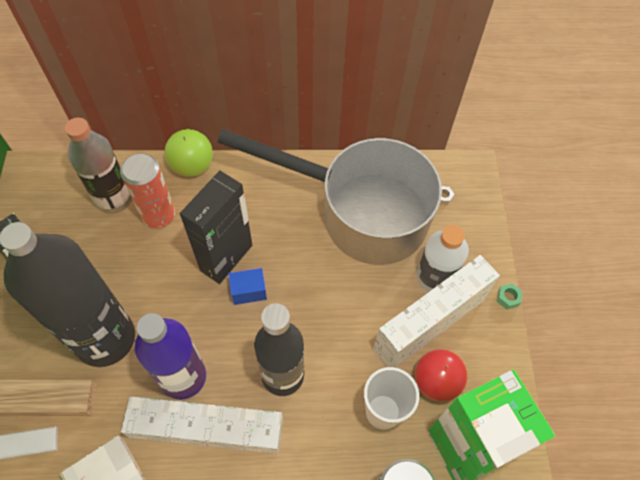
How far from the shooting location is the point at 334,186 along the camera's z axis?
997mm

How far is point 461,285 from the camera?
2.784 ft

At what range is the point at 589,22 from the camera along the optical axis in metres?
2.053

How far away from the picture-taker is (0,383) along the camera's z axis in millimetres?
848

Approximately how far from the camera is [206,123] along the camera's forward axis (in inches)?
54.91

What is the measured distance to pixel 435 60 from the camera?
1.232 meters

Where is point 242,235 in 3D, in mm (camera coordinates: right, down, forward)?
(-112, -7, 916)

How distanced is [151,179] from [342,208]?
301mm

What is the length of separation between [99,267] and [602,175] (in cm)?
141.4

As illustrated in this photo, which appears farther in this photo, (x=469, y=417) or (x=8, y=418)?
(x=8, y=418)

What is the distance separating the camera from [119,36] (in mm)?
1164

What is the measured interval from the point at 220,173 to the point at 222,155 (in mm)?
236

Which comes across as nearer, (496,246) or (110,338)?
(110,338)

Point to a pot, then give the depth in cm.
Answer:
(367, 194), 101.8 cm

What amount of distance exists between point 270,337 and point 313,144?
840mm

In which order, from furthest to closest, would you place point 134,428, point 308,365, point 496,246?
point 496,246, point 308,365, point 134,428

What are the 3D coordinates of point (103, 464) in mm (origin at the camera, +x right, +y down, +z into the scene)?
(-273, 284, 797)

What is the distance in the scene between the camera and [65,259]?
677 millimetres

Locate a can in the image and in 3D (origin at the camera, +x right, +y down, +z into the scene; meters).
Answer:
[148, 190], at (-0.241, -0.070, 0.888)
